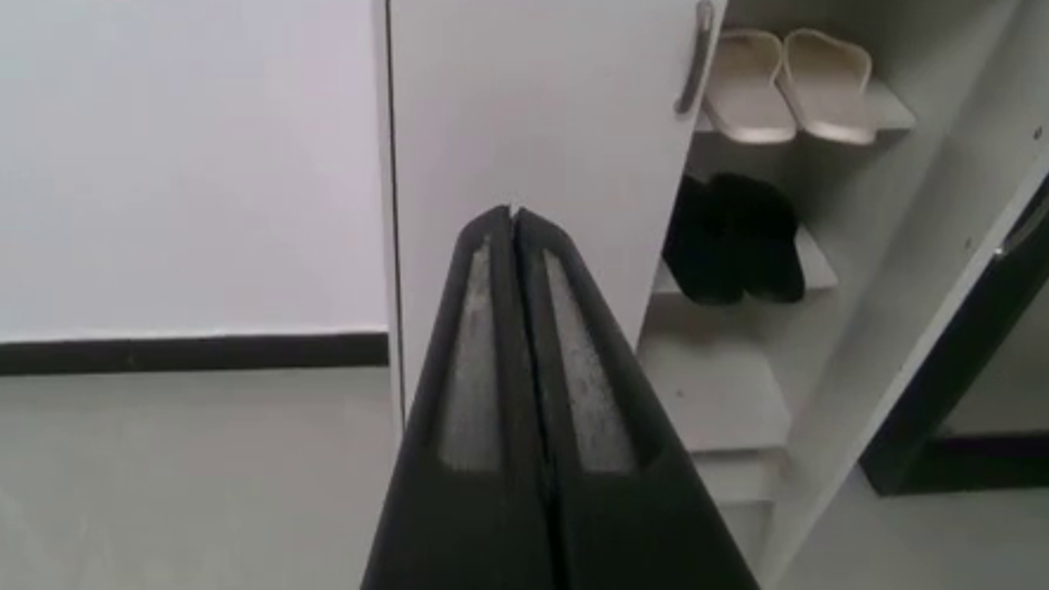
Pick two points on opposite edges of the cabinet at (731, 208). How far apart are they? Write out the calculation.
Real span ≈ 53.5 cm
Opposite edges: (387, 208), (1021, 208)
Apparent span = 1021 − 387 = 634 px
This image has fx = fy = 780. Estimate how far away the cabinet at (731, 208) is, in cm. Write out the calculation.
Depth = focal length × real span / apparent span = 780 × 53.5 / 634 = 65.8 cm
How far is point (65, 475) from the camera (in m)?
1.118
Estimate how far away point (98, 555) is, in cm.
103.8
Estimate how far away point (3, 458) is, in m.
1.135
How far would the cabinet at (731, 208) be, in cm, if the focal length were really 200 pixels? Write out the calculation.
Depth = focal length × real span / apparent span = 200 × 53.5 / 634 = 16.9 cm
